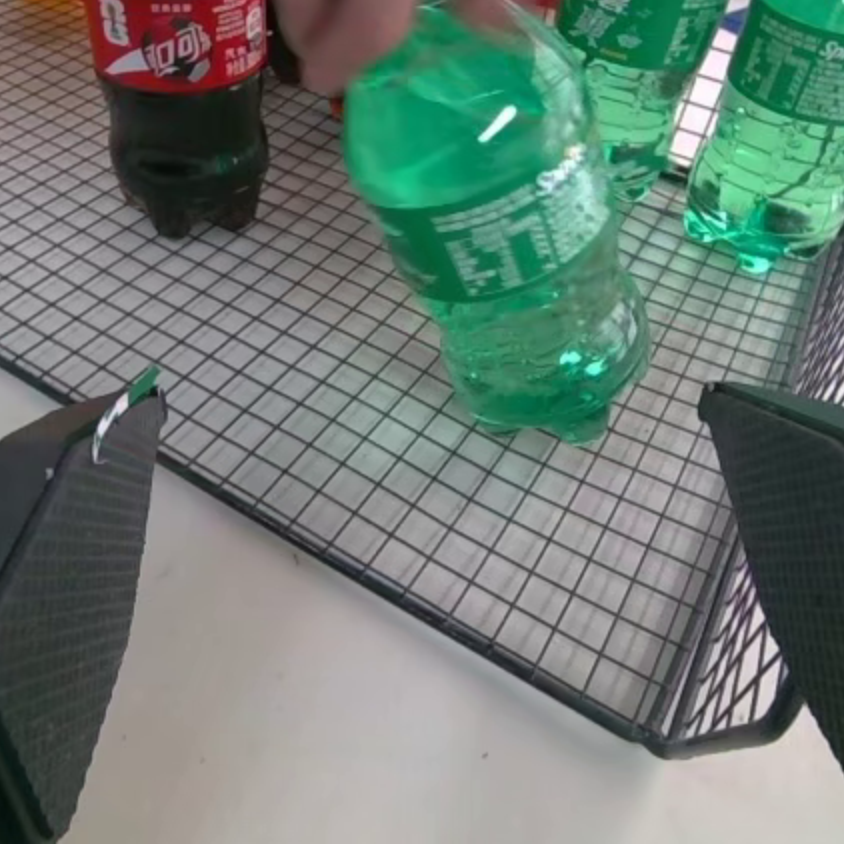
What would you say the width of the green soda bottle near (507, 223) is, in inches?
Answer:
It measures about 2.2 inches.
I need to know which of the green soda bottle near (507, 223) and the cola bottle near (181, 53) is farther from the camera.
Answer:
The cola bottle is further away.
